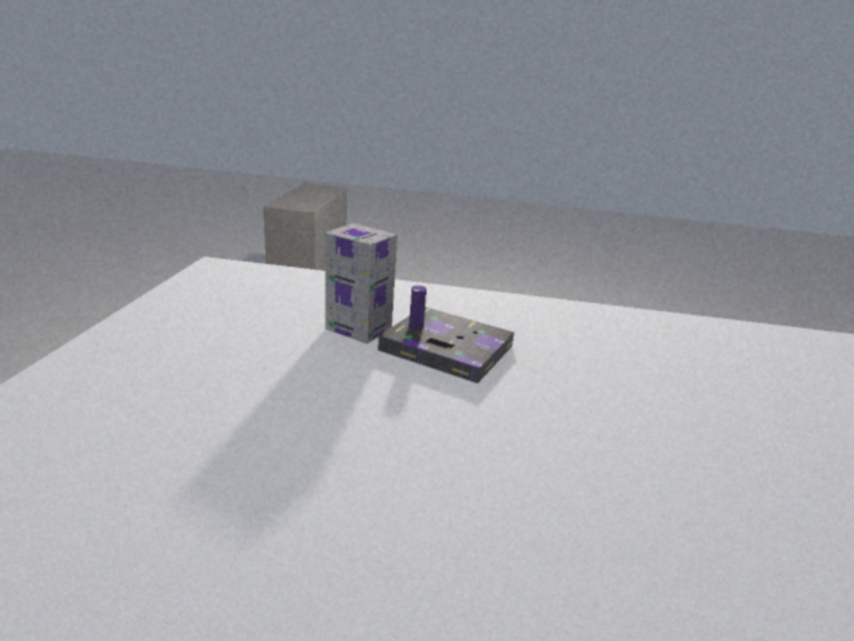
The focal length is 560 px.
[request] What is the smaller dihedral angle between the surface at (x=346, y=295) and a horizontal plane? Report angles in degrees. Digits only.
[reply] 90
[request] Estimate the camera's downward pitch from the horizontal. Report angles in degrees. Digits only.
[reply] 25
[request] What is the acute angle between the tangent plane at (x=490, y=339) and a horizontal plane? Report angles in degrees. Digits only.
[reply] 0
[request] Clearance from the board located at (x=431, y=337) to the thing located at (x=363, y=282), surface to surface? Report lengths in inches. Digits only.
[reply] 0.5
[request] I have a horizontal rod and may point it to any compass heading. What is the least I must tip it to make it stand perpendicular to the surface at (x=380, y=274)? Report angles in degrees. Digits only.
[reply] 0
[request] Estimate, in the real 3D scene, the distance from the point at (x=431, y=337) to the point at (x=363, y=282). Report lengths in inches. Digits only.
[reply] 3.3
